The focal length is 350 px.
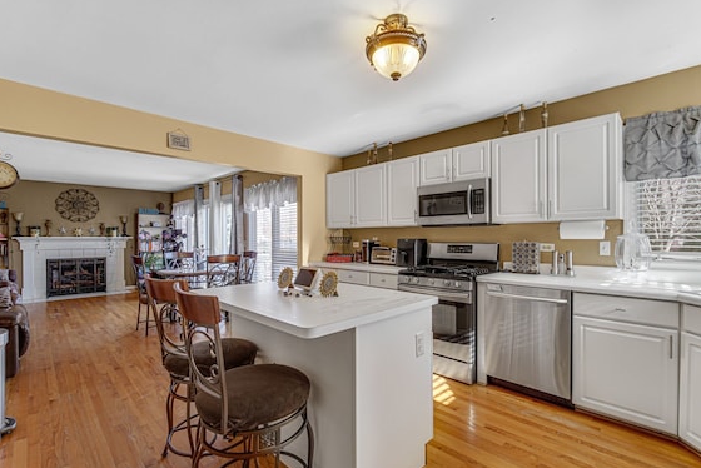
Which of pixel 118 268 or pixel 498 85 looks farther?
pixel 118 268

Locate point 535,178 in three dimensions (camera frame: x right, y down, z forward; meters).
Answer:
(1.55, -0.46, 2.90)

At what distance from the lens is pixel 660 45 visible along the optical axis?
7.12 feet

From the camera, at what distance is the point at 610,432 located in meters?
2.15

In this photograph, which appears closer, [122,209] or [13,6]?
[13,6]

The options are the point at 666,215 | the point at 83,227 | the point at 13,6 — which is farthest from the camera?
the point at 83,227

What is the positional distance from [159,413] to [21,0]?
2.56 m

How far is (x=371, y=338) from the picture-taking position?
5.05 ft

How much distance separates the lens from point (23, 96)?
106 inches

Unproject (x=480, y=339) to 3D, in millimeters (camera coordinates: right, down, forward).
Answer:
(1092, 893, 2888)

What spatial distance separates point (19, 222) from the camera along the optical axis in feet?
23.5

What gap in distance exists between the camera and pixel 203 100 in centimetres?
304

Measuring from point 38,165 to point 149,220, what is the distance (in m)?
3.00

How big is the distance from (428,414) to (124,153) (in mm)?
5142

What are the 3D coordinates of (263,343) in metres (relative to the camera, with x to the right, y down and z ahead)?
(-0.51, 0.65, 2.06)

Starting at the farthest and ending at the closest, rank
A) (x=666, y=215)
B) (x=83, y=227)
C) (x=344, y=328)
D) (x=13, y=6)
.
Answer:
(x=83, y=227) > (x=666, y=215) > (x=13, y=6) > (x=344, y=328)

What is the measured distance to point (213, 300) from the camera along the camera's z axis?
4.07 ft

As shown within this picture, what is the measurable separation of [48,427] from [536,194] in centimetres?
395

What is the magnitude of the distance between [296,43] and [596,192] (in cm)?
237

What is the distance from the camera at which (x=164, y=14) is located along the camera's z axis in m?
1.90

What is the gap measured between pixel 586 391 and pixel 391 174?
8.91 feet

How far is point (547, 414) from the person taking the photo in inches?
93.6

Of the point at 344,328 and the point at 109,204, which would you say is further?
the point at 109,204
